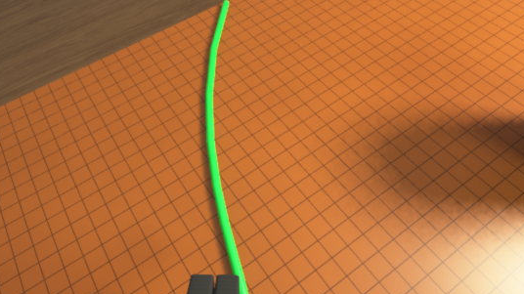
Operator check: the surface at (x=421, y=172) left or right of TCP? right
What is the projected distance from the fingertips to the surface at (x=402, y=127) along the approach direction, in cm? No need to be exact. 11 cm
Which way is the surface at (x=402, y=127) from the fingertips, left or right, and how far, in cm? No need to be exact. 12 cm to the right
